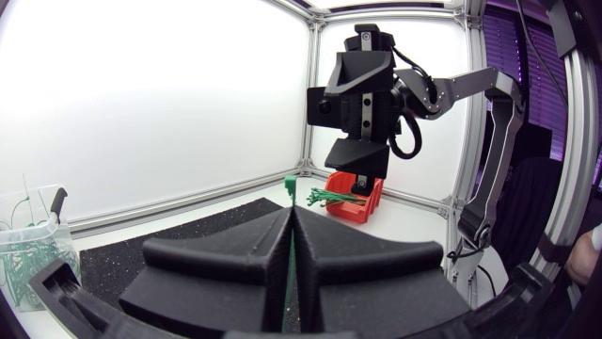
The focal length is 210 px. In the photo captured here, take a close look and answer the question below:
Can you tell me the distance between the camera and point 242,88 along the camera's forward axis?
706 millimetres

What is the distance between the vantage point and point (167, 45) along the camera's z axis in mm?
466

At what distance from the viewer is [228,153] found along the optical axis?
0.721 m

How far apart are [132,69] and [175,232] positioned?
1.417 feet

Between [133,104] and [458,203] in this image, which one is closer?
[133,104]

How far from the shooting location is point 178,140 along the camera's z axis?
56.6 cm

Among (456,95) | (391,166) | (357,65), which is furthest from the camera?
(391,166)

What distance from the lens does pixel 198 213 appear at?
57.8 cm

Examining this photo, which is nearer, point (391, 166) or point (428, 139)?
point (428, 139)

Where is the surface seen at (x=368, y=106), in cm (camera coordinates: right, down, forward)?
(7.0, -4.3, 18.6)

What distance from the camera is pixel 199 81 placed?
0.578m

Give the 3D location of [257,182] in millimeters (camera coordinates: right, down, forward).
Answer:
(-133, 108, 800)

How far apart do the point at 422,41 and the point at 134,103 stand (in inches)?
38.73

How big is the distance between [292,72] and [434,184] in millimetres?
748

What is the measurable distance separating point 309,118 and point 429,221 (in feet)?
2.092

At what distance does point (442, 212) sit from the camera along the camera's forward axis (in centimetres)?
62.7

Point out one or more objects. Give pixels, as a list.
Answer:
- tie (291,267)

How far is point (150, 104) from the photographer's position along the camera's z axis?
47.4 centimetres
